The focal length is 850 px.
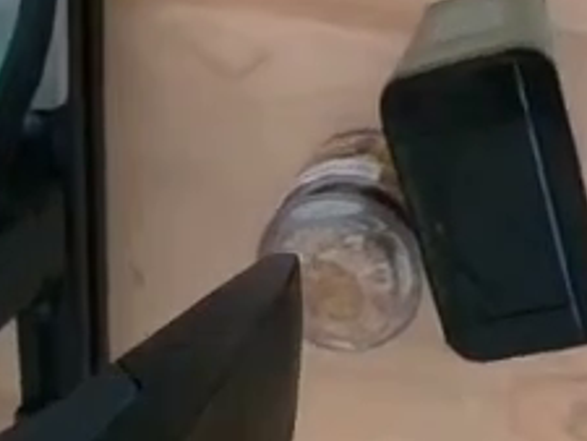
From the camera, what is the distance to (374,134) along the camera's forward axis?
0.229 m

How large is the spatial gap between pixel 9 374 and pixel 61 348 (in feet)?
0.134

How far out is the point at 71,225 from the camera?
0.235 m

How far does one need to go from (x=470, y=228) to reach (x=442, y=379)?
0.120 metres

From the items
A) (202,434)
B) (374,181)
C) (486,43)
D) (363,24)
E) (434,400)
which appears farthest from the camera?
(434,400)

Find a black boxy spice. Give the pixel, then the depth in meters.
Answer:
(494, 170), 0.146 meters

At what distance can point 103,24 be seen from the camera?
9.37 inches

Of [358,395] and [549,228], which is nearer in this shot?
[549,228]

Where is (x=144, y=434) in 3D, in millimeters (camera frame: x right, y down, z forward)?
(-11, 16, 65)

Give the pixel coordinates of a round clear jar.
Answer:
[345,257]

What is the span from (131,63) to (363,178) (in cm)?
8.3

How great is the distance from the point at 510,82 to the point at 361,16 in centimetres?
8.9

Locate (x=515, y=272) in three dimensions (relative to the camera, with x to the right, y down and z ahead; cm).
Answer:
(4.1, 0.9, 15.3)

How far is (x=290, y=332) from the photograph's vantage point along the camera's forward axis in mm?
101

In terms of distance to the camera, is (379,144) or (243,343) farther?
(379,144)

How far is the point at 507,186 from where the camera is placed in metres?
0.146

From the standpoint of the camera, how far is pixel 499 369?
25.5 centimetres

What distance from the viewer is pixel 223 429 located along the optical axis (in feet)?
0.257

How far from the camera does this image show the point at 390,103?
14.6 centimetres
